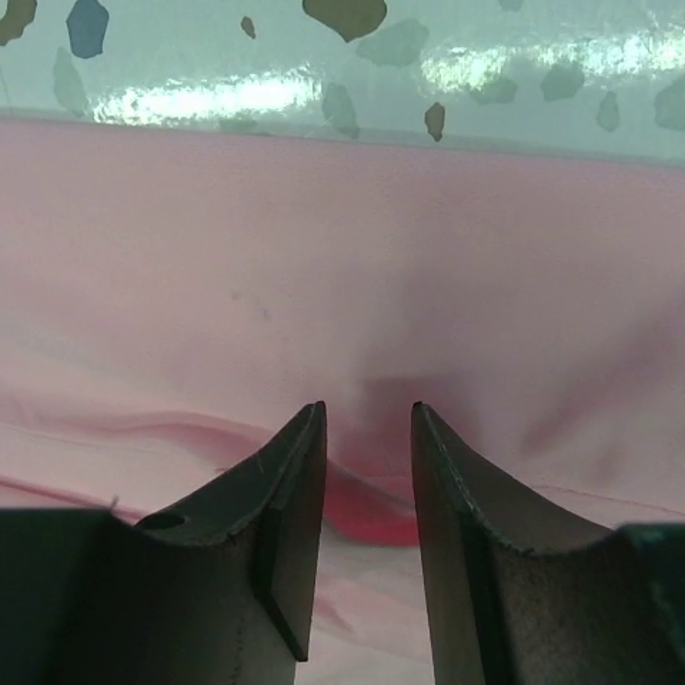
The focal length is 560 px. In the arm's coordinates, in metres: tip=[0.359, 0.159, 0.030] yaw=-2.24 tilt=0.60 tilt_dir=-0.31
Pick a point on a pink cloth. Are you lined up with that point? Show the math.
Pink cloth: pixel (130, 298)
Where the gripper would land, going straight down: (382, 392)
Offset right in the picture ≈ -0.080 m
Offset up in the picture ≈ 0.025 m
Picture right, in the arm's axes = (cos(yaw), sin(yaw)) = (cos(-2.24), sin(-2.24)) = (-0.620, -0.784)
Picture up, in the arm's axes = (-sin(yaw), cos(yaw)) = (0.784, -0.620)
Move = offset right · picture right + offset up · picture up = -0.080 · (-0.620, -0.784) + 0.025 · (0.784, -0.620) = (0.069, 0.047) m
Goal = tip + move = (0.359, 0.159) + (0.069, 0.047) = (0.428, 0.206) m
Length of the move = √(0.069² + 0.047²) = 0.083 m
Lined up (within 0.02 m)? 0.083 ≥ 0.02, so no
